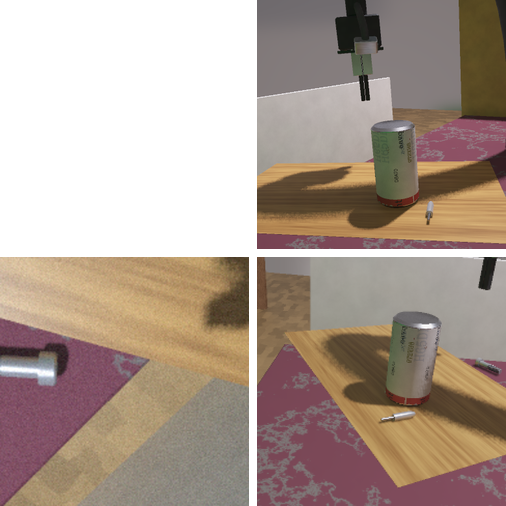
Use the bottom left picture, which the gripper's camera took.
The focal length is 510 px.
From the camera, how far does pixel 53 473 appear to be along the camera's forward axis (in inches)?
43.08

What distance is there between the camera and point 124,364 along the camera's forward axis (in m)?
0.244

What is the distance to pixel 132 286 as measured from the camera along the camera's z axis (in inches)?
9.13

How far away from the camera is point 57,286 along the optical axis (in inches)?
9.05

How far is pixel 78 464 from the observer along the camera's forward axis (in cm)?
109.0

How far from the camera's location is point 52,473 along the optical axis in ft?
3.589
